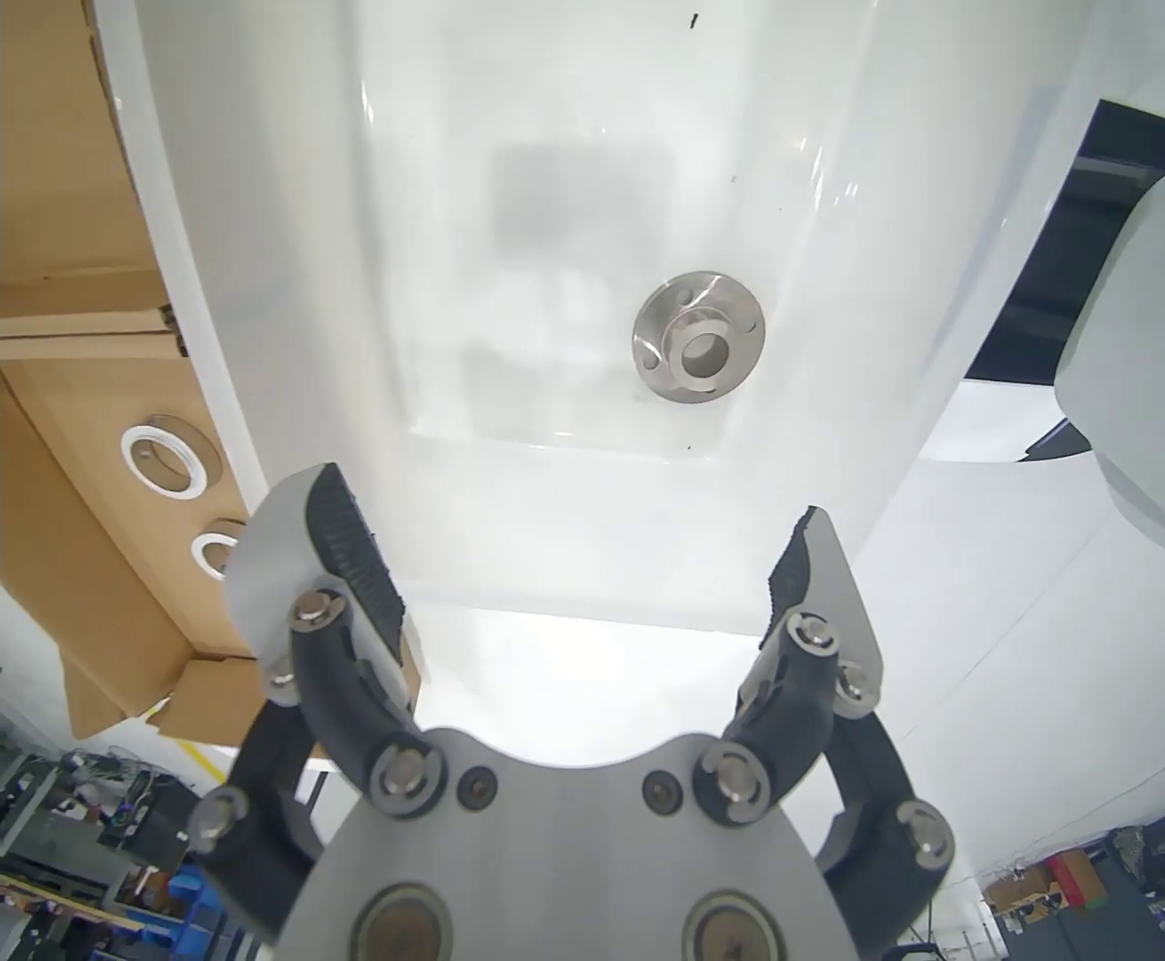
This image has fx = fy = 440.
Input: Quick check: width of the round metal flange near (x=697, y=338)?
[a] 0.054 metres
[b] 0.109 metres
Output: [a] 0.054 metres
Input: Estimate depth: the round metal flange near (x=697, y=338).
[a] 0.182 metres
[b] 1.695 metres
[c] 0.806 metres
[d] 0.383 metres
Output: [a] 0.182 metres
